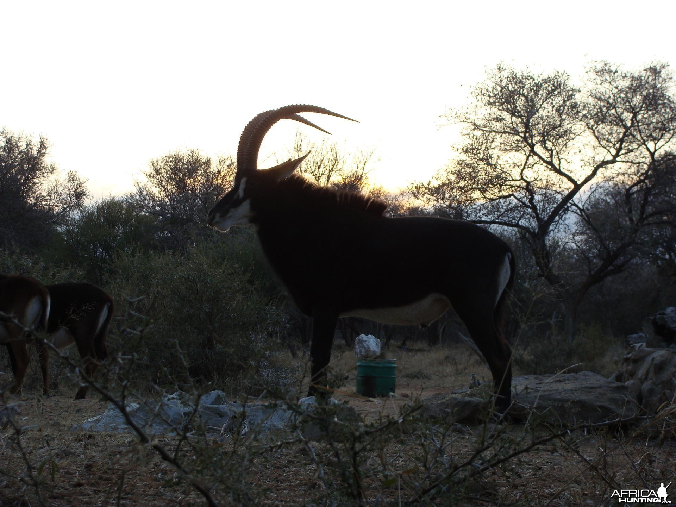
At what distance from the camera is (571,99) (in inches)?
774

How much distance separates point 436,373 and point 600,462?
11.8m

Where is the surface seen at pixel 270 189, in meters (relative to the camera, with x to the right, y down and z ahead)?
(-0.61, -0.57, 5.41)

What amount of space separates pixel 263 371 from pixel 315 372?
347 cm

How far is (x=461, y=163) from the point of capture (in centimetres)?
2030

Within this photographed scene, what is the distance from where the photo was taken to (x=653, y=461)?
3.46 meters

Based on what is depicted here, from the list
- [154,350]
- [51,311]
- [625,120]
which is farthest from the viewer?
[625,120]

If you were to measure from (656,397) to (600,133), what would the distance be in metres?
16.1

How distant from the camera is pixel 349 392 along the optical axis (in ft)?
6.70

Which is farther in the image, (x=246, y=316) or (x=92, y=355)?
(x=246, y=316)

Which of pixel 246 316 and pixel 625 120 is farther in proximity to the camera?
pixel 625 120

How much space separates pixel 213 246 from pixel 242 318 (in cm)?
659

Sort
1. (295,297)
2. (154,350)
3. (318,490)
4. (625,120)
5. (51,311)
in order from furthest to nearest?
(625,120) > (154,350) > (51,311) > (295,297) > (318,490)

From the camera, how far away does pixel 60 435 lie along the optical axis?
10.8 feet

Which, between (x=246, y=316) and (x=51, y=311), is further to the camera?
(x=246, y=316)

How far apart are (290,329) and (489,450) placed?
17.0m

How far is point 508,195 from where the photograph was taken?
1966 cm

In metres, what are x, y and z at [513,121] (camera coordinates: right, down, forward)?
(5.88, -4.42, 20.09)

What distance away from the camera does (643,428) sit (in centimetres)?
228

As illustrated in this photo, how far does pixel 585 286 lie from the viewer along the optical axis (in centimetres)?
1928

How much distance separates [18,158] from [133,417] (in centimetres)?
2509

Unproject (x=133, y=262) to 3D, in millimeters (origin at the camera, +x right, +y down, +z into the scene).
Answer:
(-4204, 184, 12289)

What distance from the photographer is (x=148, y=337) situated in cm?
167
